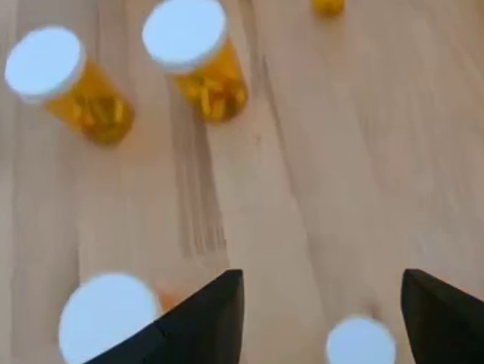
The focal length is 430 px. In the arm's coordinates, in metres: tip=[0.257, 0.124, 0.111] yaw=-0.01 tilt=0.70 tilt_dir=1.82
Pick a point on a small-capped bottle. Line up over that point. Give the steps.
Small-capped bottle: pixel (360, 352)
Where the gripper would land: (350, 318)
Error right in the picture ≈ 0.007 m
Error up in the picture ≈ -0.018 m
Picture right, in the arm's axes = (cos(yaw), sin(yaw)) = (cos(-0.01), sin(-0.01)) = (1.000, -0.010)
Picture up, in the arm's axes = (-sin(yaw), cos(yaw)) = (0.010, 1.000)
Move = error right × picture right + error up × picture up = 0.007 × (1.000, -0.010) + (-0.018) × (0.010, 1.000) = (0.007, -0.018) m
Goal = tip + move = (0.257, 0.124) + (0.007, -0.018) = (0.264, 0.106) m
Distance to move = √(0.007² + (-0.018)²) = 0.019 m
Lined up before moving (within 0.02 m)? 0.019 < 0.02, so yes
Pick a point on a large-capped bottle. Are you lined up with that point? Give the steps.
Large-capped bottle: pixel (109, 318)
Where the gripper would land: (350, 318)
Error right in the picture ≈ -0.097 m
Error up in the picture ≈ -0.005 m
Picture right, in the arm's axes = (cos(yaw), sin(yaw)) = (cos(-0.01), sin(-0.01)) = (1.000, -0.010)
Picture up, in the arm's axes = (-sin(yaw), cos(yaw)) = (0.010, 1.000)
Move = error right × picture right + error up × picture up = -0.097 × (1.000, -0.010) + (-0.005) × (0.010, 1.000) = (-0.097, -0.004) m
Goal = tip + move = (0.257, 0.124) + (-0.097, -0.004) = (0.160, 0.120) m
Distance to move = √((-0.097)² + (-0.004)²) = 0.097 m
Lined up (within 0.02 m)? 0.097 ≥ 0.02, so no
